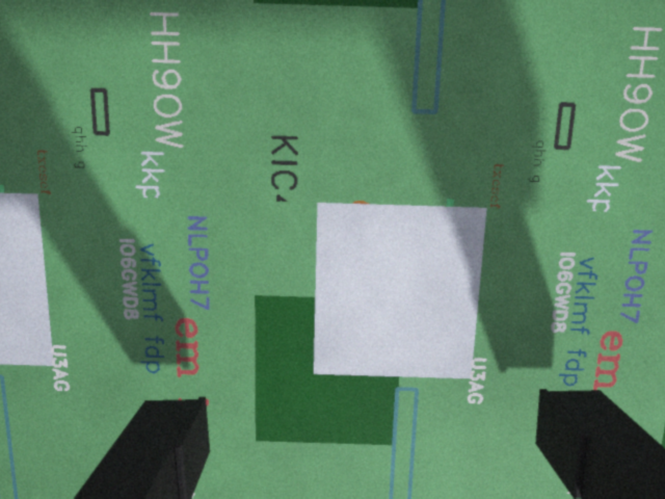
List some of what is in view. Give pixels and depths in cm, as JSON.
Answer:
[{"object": "book", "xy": [325, 229], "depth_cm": 12.9}]

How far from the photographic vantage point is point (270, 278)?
0.131 metres

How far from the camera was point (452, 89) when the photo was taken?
4.76 inches

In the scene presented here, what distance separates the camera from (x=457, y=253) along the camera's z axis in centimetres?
12.9

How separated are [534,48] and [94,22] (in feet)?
0.361

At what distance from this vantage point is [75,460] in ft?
0.471

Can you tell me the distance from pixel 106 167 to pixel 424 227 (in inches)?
3.37

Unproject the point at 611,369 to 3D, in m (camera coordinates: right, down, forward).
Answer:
(0.080, 0.034, 0.135)

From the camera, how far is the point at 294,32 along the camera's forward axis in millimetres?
119

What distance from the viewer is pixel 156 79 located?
0.122 meters

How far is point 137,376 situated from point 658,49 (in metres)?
0.164

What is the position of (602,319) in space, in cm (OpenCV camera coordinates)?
(7.5, 2.0, 13.2)

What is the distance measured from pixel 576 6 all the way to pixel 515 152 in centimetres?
3.7

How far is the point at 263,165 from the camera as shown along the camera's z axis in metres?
0.125

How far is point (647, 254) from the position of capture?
12.8 cm
